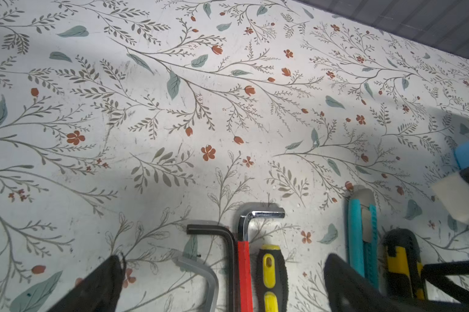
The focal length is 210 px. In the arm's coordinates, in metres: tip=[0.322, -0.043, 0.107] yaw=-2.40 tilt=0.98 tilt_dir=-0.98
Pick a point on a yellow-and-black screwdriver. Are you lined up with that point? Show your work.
Yellow-and-black screwdriver: at (272, 271)
Spot straight below the gripper: (198, 268)
Error right in the image ≈ 0.059 m
Error up in the image ≈ -0.002 m
Image right, in the arm's axes = (cos(yaw), sin(yaw)) = (cos(-2.40), sin(-2.40)) = (-0.737, -0.675)
Image up, in the arm's axes = (-sin(yaw), cos(yaw)) = (0.675, -0.737)
Move = error right × image right + error up × image up = 0.059 × (-0.737, -0.675) + (-0.002) × (0.675, -0.737) = (-0.045, -0.038) m
Goal = tip + move = (0.322, -0.043) + (-0.045, -0.038) = (0.277, -0.081) m
Length of the move = √((-0.045)² + (-0.038)²) = 0.059 m
Lined up (within 0.02 m)? 0.059 ≥ 0.02, so no
